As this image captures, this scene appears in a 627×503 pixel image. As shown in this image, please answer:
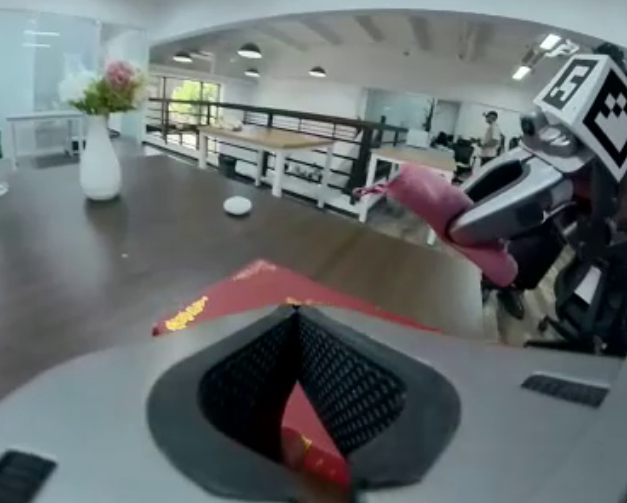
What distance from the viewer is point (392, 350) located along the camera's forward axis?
7.5 cm

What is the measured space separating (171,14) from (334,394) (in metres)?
5.265

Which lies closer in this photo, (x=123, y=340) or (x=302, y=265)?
(x=123, y=340)

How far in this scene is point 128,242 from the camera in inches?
15.92

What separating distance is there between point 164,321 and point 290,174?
3031 millimetres

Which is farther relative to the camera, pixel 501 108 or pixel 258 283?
pixel 501 108

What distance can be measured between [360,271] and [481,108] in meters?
5.523

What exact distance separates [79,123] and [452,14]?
512.6 centimetres

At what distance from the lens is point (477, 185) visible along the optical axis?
0.231 metres

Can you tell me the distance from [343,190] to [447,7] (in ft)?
6.931

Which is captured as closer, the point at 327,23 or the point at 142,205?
the point at 142,205

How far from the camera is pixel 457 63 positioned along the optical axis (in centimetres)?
373.2

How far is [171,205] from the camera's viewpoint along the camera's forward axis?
1.847 feet

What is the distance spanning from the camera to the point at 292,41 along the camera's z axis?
358.7cm

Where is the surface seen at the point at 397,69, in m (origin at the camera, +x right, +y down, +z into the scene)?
(1.729, -3.441, 4.031)

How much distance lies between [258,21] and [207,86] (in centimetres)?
252.2

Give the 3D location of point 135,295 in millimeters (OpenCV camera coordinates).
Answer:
(-236, 72, 314)

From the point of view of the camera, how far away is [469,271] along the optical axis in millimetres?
500

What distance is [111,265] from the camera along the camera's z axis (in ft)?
1.139

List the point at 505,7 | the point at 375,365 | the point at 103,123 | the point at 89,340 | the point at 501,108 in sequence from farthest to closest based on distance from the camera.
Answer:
1. the point at 501,108
2. the point at 505,7
3. the point at 103,123
4. the point at 89,340
5. the point at 375,365

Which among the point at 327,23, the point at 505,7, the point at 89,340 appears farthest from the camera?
the point at 327,23

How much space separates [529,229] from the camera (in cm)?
18.4

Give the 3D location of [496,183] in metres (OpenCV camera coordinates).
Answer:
(0.187, -0.059, 0.225)
